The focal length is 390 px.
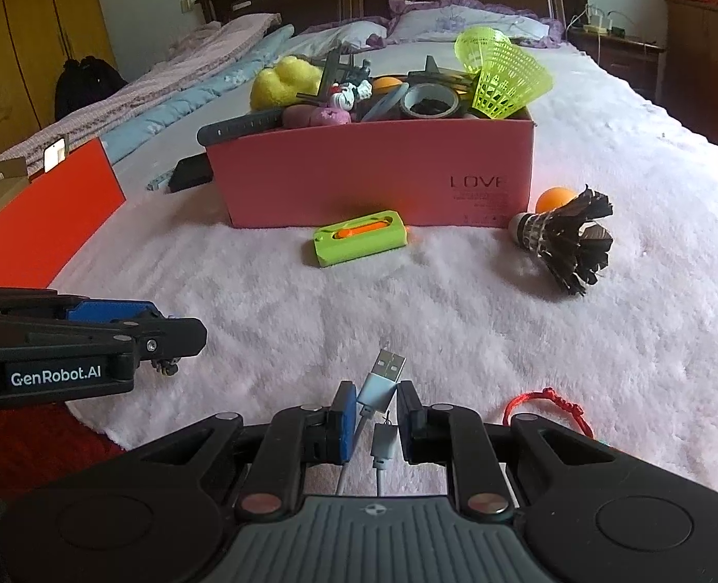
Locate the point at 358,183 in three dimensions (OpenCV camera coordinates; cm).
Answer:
(-0.1, -8.6, 29.8)

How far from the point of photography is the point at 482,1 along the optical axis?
132.5 centimetres

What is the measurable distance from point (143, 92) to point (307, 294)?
3.521 ft

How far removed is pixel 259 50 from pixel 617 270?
5.434 ft

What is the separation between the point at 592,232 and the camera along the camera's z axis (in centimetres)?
21.7

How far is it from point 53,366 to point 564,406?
21.7 centimetres

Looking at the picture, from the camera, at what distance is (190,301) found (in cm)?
28.7

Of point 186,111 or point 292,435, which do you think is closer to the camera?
point 292,435

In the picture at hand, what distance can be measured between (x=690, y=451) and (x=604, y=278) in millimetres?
136

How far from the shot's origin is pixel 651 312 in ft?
0.65

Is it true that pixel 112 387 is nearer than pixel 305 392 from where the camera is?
Yes

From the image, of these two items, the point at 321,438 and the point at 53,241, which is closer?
the point at 321,438

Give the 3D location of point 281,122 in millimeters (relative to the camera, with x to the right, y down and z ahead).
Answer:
(-70, -150, 314)

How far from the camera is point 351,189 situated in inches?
11.94

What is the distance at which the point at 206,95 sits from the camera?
3.689ft

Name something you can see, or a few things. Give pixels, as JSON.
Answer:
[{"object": "USB cable", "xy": [378, 382]}]

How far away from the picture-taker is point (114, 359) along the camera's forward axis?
0.364 ft

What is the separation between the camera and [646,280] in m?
0.22
